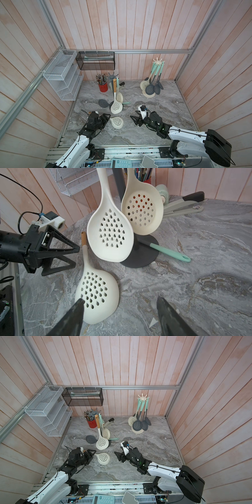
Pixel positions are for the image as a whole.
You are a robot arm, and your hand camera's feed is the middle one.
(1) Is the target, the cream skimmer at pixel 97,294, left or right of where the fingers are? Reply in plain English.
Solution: The cream skimmer at pixel 97,294 is positioned to the gripper's left.
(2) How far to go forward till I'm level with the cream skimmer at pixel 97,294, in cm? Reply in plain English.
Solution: The along-axis distance from the fingertips to the cream skimmer at pixel 97,294 works out to 10.6cm.
